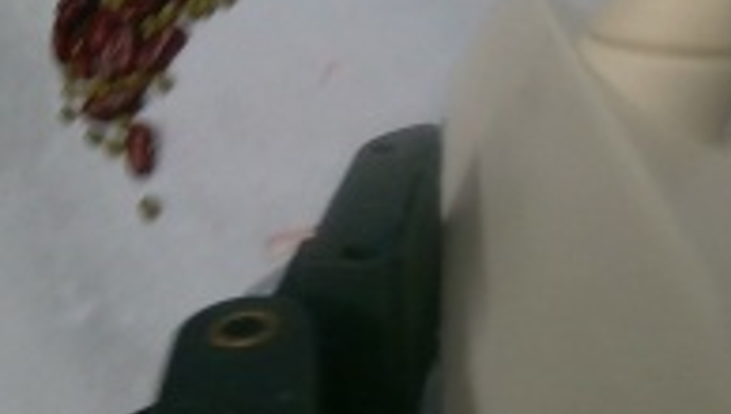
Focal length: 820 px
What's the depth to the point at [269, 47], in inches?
8.5 in
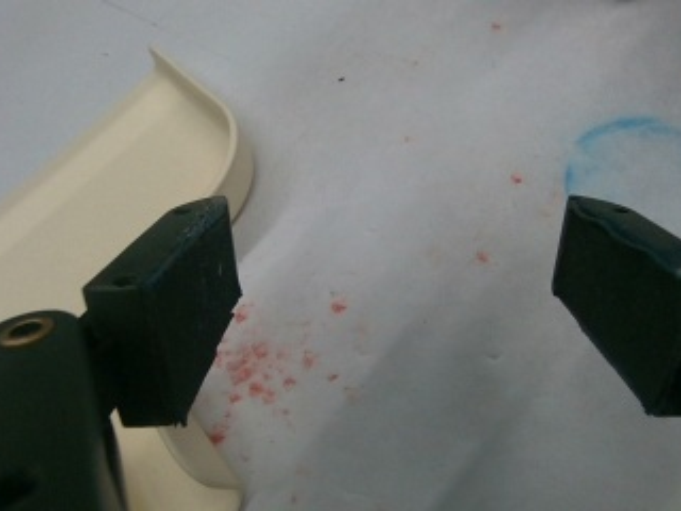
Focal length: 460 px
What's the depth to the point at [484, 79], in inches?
6.5 in
